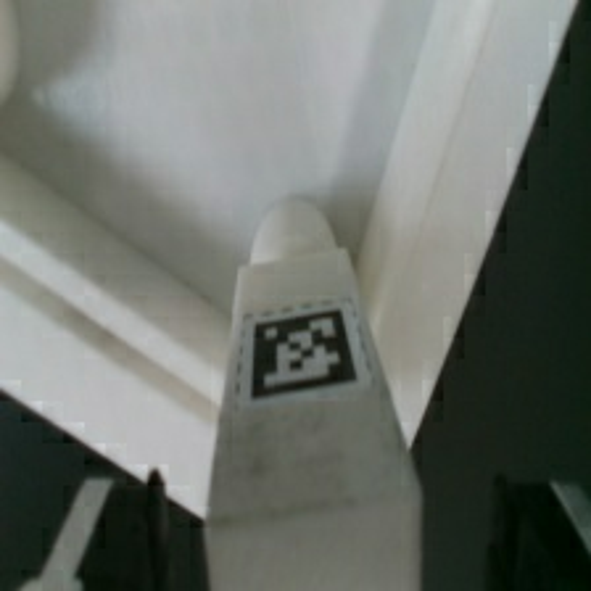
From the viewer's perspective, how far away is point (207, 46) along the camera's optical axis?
13.5cm

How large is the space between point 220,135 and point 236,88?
11 mm

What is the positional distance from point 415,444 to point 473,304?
0.040m

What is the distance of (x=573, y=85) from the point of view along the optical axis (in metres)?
0.143

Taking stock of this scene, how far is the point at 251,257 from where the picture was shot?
0.146 meters

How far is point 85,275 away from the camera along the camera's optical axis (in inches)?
5.01

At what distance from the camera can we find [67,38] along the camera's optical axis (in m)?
0.133

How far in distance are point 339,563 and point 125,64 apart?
0.116 metres

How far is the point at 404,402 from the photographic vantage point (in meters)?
0.135

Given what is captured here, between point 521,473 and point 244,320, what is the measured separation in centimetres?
14.0

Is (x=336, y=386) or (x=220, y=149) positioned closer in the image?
(x=336, y=386)

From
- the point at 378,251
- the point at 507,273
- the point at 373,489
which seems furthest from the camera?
the point at 507,273

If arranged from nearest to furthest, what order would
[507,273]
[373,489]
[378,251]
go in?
[373,489], [378,251], [507,273]

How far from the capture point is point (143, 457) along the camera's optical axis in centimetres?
13.8

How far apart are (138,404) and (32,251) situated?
4.0cm

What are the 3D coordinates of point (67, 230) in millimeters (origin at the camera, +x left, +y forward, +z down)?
(76, 137, -11)

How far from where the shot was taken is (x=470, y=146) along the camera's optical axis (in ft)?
0.386

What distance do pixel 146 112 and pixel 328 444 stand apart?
10.2 centimetres

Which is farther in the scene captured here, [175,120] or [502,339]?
[502,339]

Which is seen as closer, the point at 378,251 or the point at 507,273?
the point at 378,251

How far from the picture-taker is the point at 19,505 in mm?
174

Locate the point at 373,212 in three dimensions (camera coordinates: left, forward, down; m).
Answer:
(-0.026, 0.147, -0.016)

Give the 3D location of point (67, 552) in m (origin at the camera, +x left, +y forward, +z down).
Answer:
(0.038, 0.068, 0.024)
